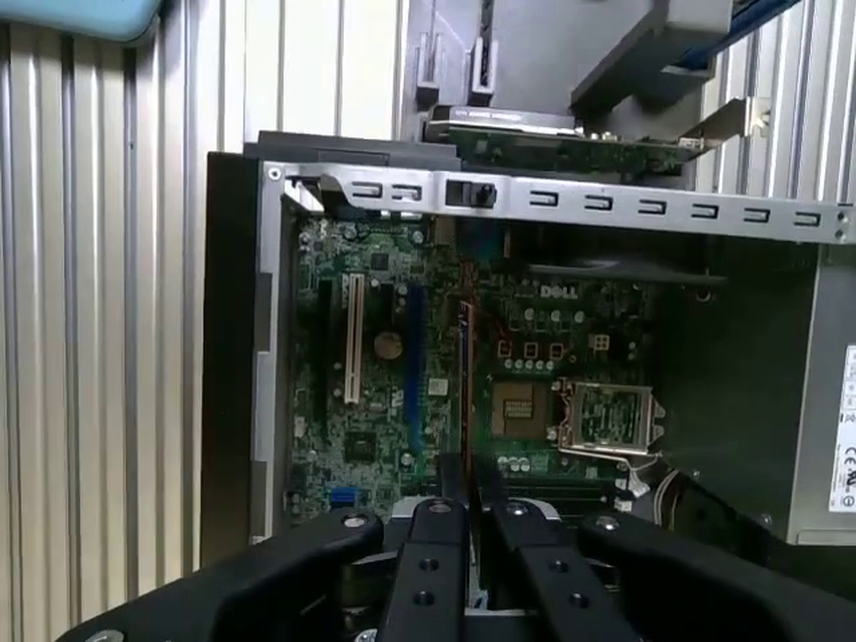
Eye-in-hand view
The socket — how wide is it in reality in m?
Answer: 0.065
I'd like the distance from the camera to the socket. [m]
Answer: 0.382
